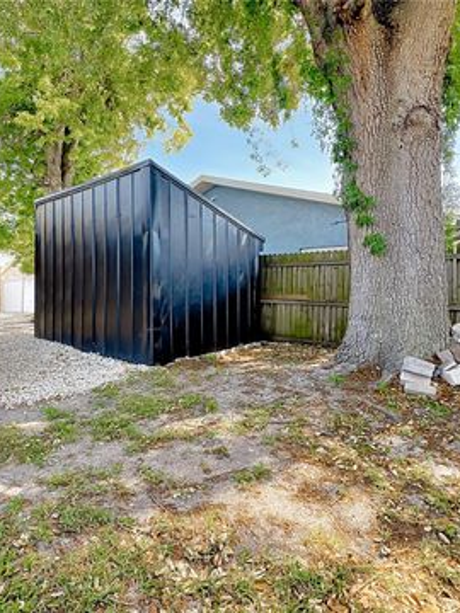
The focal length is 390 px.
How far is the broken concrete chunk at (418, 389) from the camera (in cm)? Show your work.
Edge pixels: (401, 385), (436, 391)
Physical span: about 30.6 cm
Apparent span = sqrt((436 - 401)^2 + (391 - 385)^2) = 36 px
Depth = focal length * physical span / apparent span = 390 * 30.6 / 36 = 331.5 cm
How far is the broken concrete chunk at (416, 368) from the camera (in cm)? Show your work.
Edge pixels: (402, 361), (434, 372)
Physical span: about 30.3 cm
Apparent span = sqrt((434 - 402)^2 + (372 - 361)^2) = 34 px
Depth = focal length * physical span / apparent span = 390 * 30.3 / 34 = 347.6 cm
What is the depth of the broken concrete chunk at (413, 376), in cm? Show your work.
Edge pixels: (399, 375), (431, 380)
Physical span: about 28.4 cm
Apparent span = sqrt((431 - 399)^2 + (380 - 375)^2) = 32 px
Depth = focal length * physical span / apparent span = 390 * 28.4 / 32 = 346.1 cm
